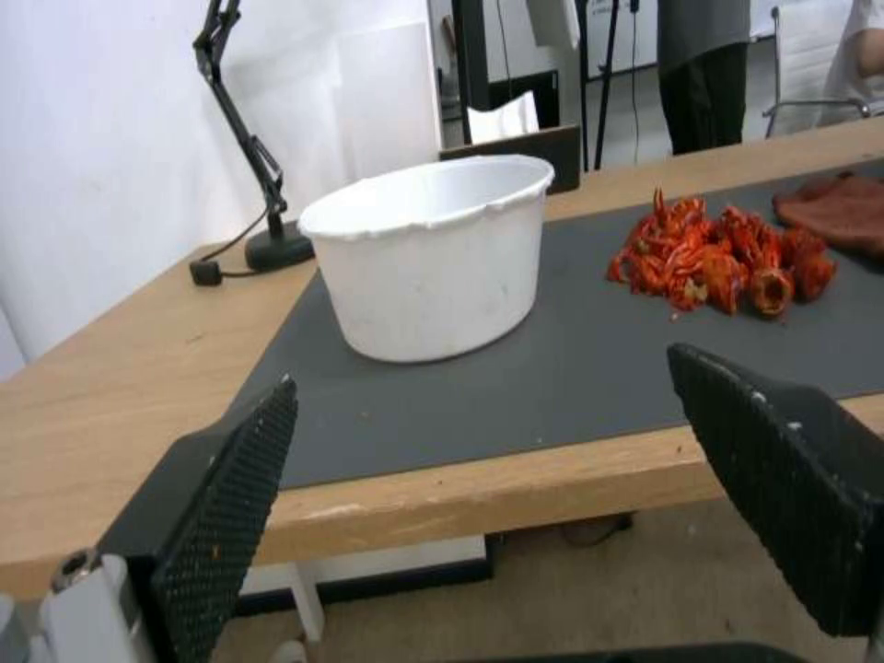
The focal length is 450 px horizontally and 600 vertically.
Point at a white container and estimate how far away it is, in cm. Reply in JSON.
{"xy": [428, 250], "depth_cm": 32.5}
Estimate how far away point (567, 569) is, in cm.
112.8
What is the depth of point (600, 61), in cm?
259.3
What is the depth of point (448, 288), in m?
0.338
